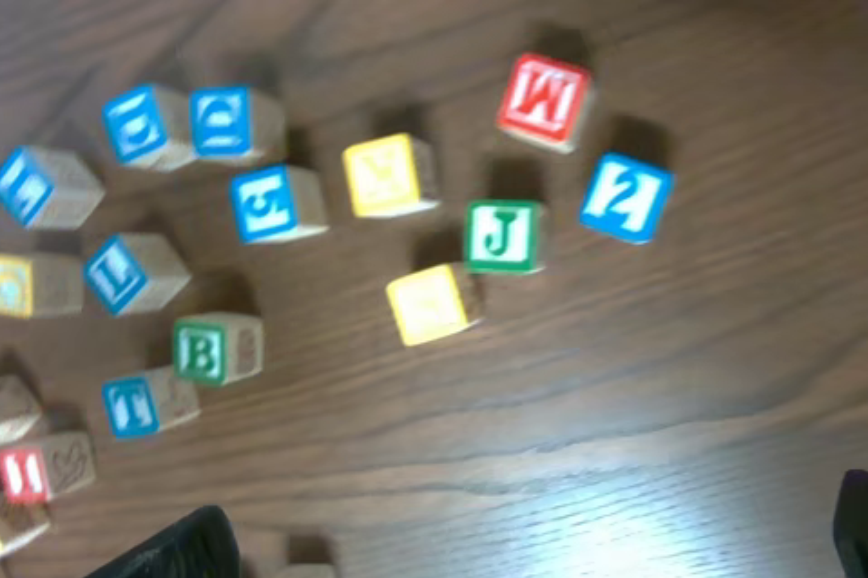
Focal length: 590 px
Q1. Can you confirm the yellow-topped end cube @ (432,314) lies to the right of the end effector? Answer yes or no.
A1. No

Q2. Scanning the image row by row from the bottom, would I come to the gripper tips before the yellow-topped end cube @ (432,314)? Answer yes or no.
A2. Yes

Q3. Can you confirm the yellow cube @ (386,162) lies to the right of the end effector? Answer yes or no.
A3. No

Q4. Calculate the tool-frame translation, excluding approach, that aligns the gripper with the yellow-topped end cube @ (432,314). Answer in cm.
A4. 3.9 cm to the left / 3.4 cm down

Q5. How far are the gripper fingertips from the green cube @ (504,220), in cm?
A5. Around 17.3 cm

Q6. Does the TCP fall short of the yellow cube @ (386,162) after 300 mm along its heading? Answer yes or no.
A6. No

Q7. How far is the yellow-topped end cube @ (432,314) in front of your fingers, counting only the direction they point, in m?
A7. Around 0.168 m

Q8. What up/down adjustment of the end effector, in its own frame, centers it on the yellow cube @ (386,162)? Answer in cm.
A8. 2.9 cm up

